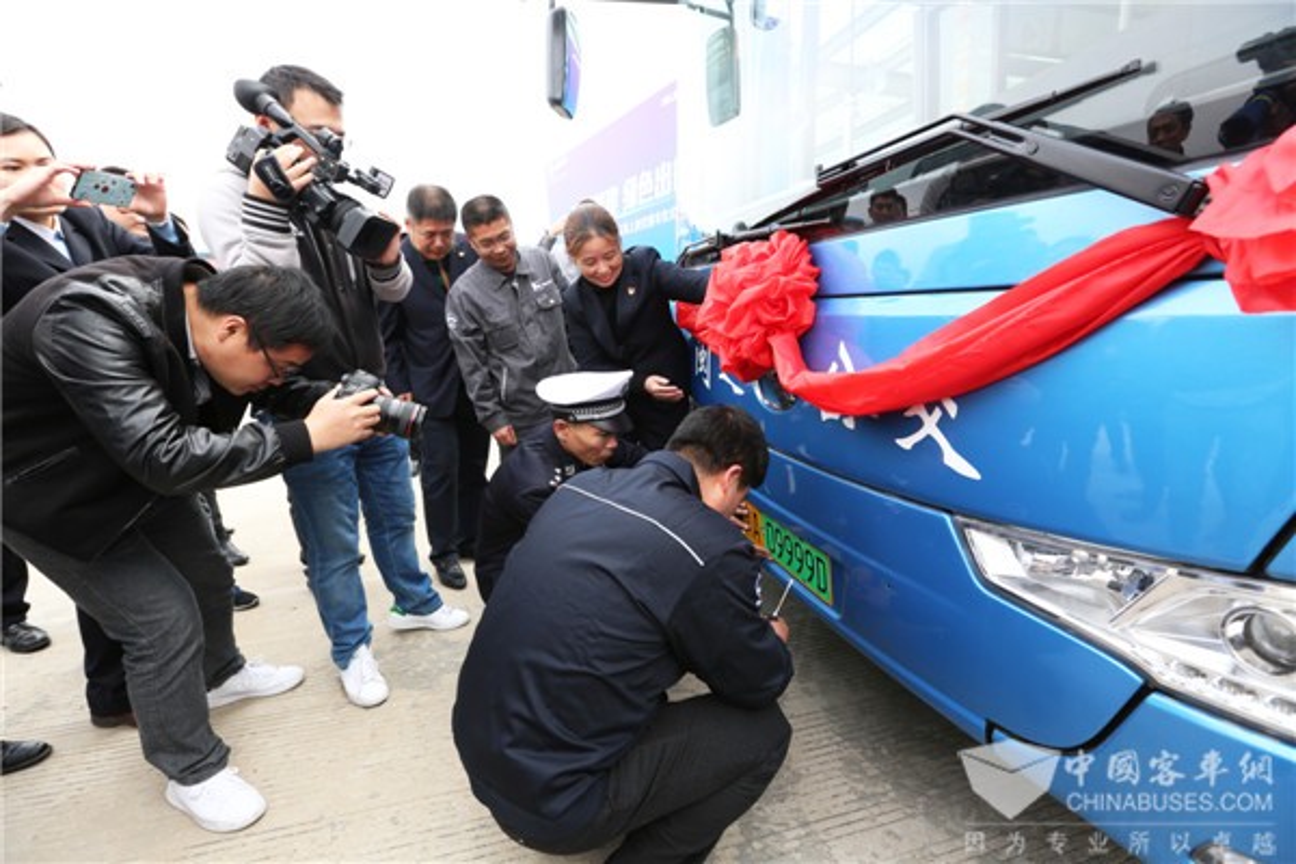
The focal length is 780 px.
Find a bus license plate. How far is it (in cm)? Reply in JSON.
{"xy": [791, 554], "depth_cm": 228.1}
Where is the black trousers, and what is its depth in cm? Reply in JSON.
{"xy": [454, 478], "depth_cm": 346.2}
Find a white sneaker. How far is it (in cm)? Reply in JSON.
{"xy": [219, 802], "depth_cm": 212.9}
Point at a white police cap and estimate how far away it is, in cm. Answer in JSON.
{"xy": [588, 398], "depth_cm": 240.1}
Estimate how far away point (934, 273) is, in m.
1.70
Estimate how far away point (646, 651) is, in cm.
167.3
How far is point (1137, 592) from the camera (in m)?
1.38
